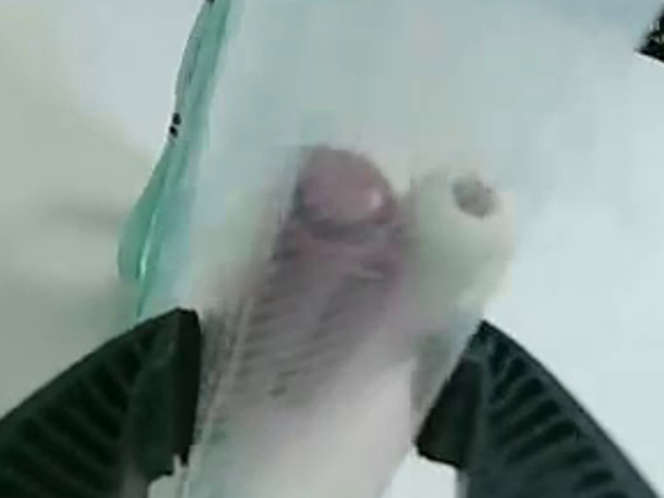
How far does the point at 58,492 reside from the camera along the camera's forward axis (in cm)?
10.2

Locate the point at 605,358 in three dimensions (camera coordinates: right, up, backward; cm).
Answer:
(7.9, -3.2, -30.5)

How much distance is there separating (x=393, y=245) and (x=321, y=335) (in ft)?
0.05

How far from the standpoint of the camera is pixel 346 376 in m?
0.12

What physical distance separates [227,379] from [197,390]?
0.01m

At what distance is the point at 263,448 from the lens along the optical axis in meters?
0.13

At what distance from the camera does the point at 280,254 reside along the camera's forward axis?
109mm

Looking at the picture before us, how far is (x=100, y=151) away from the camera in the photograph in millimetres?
302

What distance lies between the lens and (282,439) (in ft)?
0.41

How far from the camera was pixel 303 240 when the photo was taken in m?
0.11

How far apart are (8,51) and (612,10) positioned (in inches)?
10.62

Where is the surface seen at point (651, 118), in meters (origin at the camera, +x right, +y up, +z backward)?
(0.125, 0.051, -0.406)

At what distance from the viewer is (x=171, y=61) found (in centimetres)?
34.1

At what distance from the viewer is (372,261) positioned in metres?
0.10

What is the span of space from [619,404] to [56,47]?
0.20m

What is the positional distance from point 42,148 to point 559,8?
23.5 cm

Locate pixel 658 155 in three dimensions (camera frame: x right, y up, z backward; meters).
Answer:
(0.122, 0.035, -0.389)
